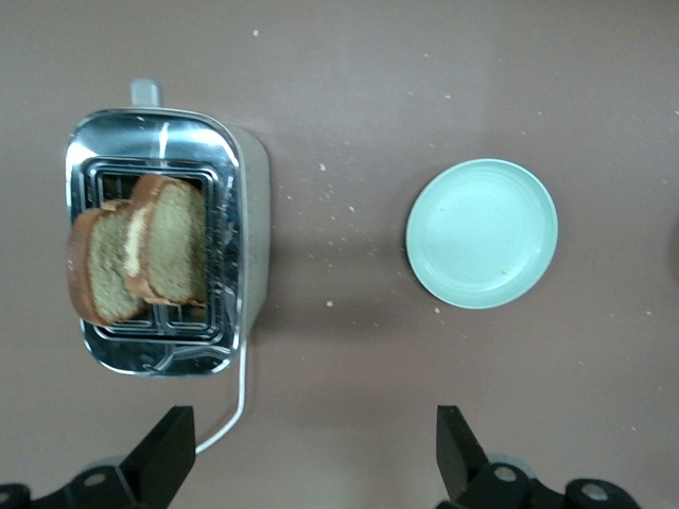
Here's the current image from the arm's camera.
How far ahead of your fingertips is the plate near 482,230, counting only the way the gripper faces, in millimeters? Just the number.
395
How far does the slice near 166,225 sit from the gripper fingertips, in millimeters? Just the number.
230
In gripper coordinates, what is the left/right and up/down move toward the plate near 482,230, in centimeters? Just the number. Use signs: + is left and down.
-19.7, -6.6
